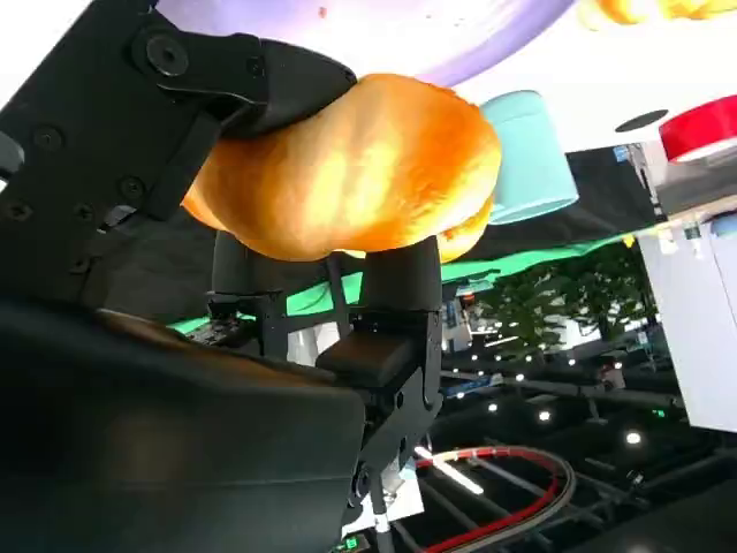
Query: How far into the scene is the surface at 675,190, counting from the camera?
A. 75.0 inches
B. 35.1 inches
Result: A
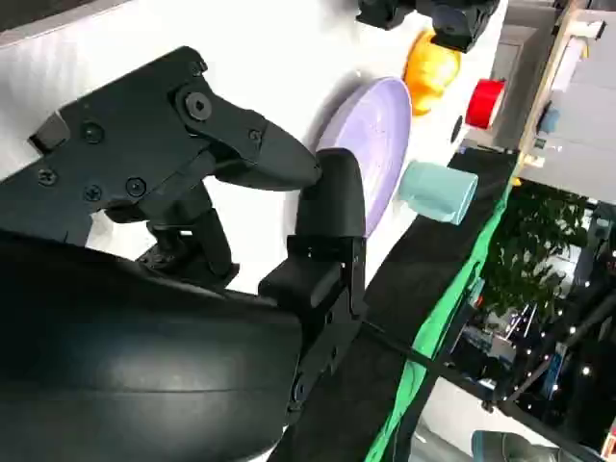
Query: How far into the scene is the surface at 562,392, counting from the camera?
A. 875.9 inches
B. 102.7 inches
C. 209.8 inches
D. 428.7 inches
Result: C
